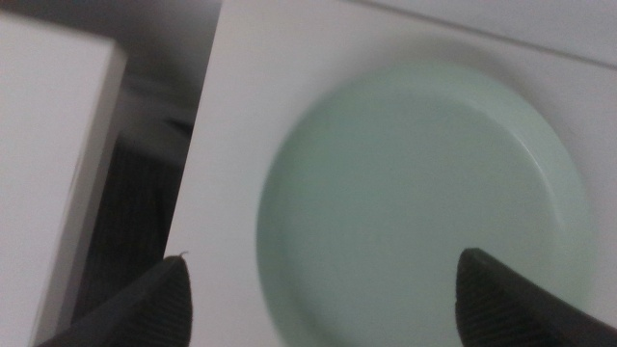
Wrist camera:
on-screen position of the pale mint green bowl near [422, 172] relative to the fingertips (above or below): above
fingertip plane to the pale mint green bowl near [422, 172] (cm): 14.4
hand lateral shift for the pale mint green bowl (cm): 6.4 to the right
